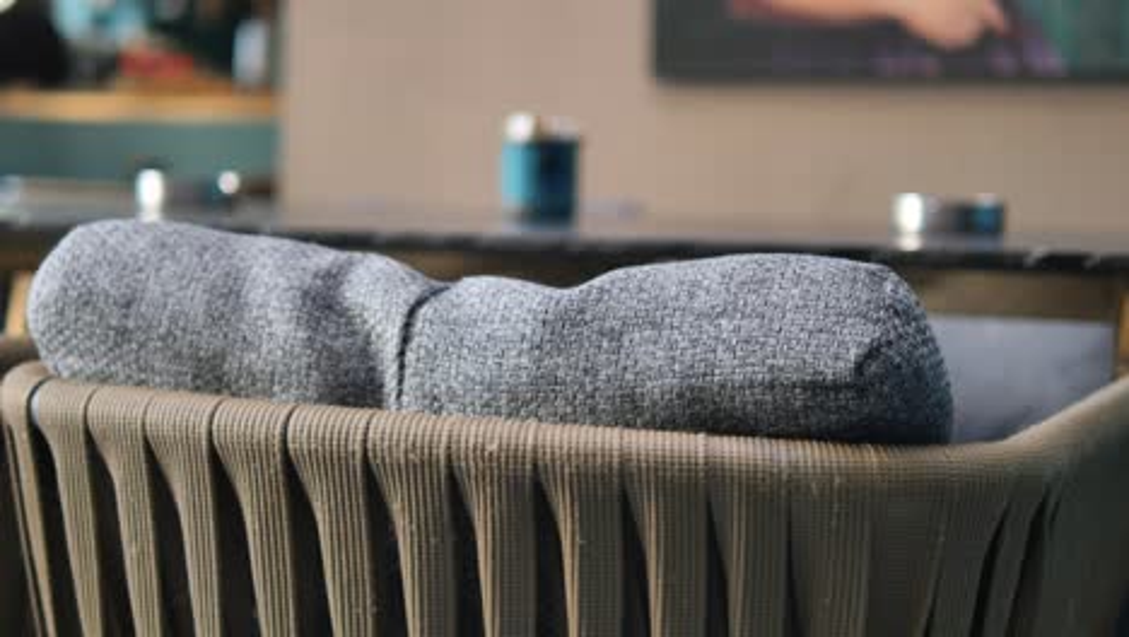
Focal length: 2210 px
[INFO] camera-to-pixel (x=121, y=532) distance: 4.4 ft.
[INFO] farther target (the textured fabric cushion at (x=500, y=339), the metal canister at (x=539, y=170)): The metal canister.
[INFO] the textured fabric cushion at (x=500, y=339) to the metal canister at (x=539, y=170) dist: 3.5 ft.
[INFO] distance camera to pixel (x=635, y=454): 4.0 ft.
